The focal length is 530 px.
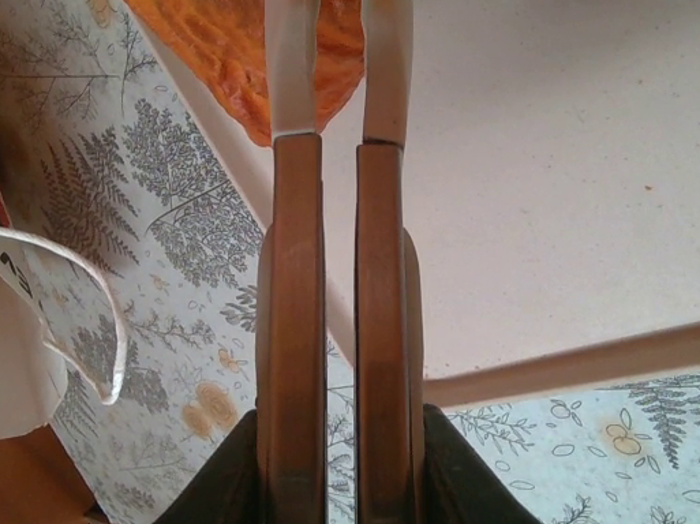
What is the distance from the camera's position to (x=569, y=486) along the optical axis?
0.218m

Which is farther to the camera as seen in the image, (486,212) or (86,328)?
(86,328)

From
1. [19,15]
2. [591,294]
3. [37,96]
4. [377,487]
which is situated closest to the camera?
[377,487]

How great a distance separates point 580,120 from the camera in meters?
0.154

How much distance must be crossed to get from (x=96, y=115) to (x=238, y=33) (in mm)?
206

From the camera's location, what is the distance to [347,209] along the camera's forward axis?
0.710 ft

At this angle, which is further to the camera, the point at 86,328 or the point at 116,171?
the point at 86,328

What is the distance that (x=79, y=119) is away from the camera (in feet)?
1.000

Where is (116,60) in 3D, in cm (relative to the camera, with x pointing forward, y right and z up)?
(26.4, -11.9, 10.3)

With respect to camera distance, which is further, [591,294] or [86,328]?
[86,328]

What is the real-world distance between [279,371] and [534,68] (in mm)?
126

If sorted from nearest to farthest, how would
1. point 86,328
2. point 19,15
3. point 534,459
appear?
point 534,459
point 19,15
point 86,328

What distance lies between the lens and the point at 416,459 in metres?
0.071

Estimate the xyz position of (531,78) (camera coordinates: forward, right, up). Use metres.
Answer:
(0.157, 0.053, 0.054)

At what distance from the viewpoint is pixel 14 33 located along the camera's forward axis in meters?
0.307

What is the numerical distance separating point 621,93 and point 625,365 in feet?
0.281

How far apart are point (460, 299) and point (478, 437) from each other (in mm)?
70

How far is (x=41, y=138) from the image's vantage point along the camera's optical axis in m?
0.340

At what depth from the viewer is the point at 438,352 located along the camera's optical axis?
22.2cm

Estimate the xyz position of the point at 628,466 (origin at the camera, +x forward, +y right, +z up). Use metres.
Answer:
(0.199, 0.102, -0.075)

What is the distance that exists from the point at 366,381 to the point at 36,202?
1.300 feet

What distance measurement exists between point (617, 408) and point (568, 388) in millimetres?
23

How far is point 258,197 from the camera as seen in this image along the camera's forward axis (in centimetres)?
23.3
